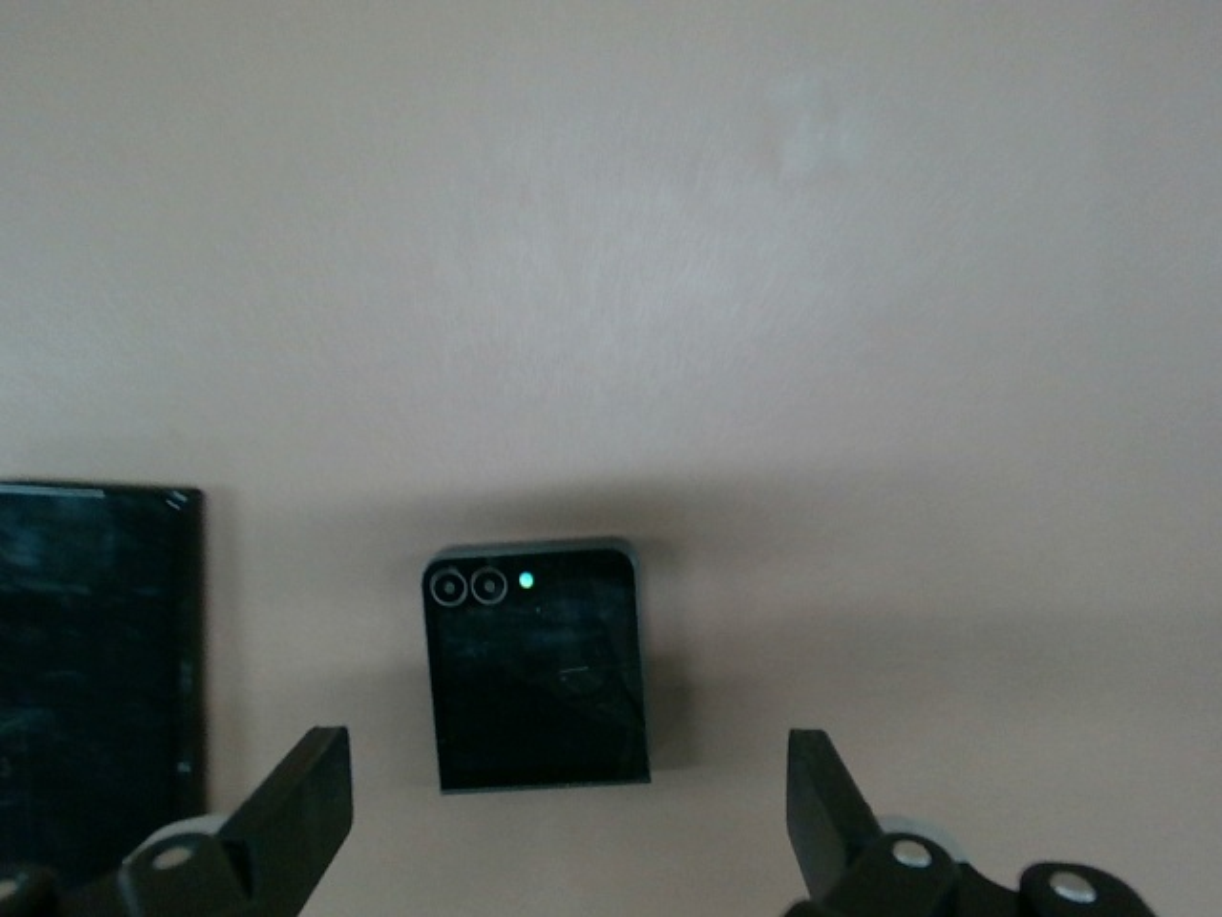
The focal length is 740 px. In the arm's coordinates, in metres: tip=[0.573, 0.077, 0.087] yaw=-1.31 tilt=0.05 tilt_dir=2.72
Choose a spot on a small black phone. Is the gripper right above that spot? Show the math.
Small black phone: at (539, 665)
Going straight down, the gripper lands at: (591, 633)
Error right in the picture ≈ -0.017 m
Error up in the picture ≈ -0.011 m
Picture right, in the arm's axes = (cos(yaw), sin(yaw)) = (cos(-1.31), sin(-1.31)) = (0.258, -0.966)
Picture up, in the arm's axes = (-sin(yaw), cos(yaw)) = (0.966, 0.258)
Move = error right · picture right + error up · picture up = -0.017 · (0.258, -0.966) + (-0.011) · (0.966, 0.258) = (-0.015, 0.014) m
Target = tip + move = (0.573, 0.077) + (-0.015, 0.014) = (0.558, 0.091) m
Distance to move = √((-0.015)² + 0.014²) = 0.021 m
Lined up (within 0.02 m)? 0.021 ≥ 0.02, so no
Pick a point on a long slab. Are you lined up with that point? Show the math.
Long slab: at (96, 640)
Going straight down, the gripper lands at: (591, 633)
Error right in the picture ≈ -0.170 m
Error up in the picture ≈ -0.004 m
Picture right, in the arm's axes = (cos(yaw), sin(yaw)) = (cos(-1.31), sin(-1.31)) = (0.258, -0.966)
Picture up, in the arm's axes = (-sin(yaw), cos(yaw)) = (0.966, 0.258)
Move = error right · picture right + error up · picture up = -0.170 · (0.258, -0.966) + (-0.004) · (0.966, 0.258) = (-0.048, 0.163) m
Target = tip + move = (0.573, 0.077) + (-0.048, 0.163) = (0.525, 0.240) m
Distance to move = √((-0.048)² + 0.163²) = 0.170 m
Lined up (within 0.02 m)? 0.170 ≥ 0.02, so no
